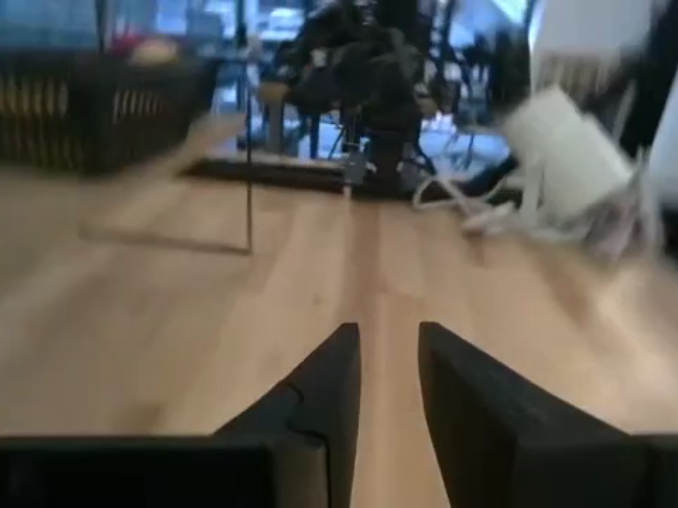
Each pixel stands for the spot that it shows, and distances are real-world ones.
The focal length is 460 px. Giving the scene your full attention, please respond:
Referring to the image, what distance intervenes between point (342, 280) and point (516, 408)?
40.6 centimetres

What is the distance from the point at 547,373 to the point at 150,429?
291 millimetres

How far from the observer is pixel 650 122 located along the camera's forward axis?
0.63 meters

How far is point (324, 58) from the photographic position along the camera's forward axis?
1.802ft

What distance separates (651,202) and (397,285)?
0.42 metres

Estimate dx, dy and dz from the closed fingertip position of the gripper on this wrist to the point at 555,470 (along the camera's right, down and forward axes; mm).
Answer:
(10, 4, -60)

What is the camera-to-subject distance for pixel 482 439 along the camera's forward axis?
68 mm

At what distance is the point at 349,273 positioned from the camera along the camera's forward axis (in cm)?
48.7

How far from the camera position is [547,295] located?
1.547 feet

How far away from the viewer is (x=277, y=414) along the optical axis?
63mm

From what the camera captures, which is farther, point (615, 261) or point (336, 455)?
point (615, 261)

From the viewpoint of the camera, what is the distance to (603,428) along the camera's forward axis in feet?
0.19

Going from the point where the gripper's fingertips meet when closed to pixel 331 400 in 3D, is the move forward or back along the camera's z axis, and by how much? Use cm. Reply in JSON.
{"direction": "back", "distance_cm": 4.1}

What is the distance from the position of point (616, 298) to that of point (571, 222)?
0.12m

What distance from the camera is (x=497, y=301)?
45.2 cm

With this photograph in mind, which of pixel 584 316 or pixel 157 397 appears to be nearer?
pixel 157 397

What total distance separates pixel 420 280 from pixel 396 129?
287 mm

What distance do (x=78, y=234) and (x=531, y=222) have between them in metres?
0.55

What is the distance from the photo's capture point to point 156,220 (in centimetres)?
57.1

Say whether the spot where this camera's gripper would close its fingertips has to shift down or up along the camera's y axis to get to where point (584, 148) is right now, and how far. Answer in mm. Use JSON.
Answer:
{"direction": "up", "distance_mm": 145}

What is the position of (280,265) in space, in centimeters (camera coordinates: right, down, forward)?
(-6.2, 1.3, 49.0)

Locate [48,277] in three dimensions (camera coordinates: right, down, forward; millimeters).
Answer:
(-273, 22, 435)

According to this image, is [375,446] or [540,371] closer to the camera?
[375,446]

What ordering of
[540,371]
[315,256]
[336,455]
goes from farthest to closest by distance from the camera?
[315,256], [540,371], [336,455]

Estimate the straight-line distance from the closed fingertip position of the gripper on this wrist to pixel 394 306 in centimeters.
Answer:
32.6

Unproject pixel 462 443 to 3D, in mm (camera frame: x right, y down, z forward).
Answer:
(21, 32, 76)

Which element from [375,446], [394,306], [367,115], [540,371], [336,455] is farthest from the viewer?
[367,115]
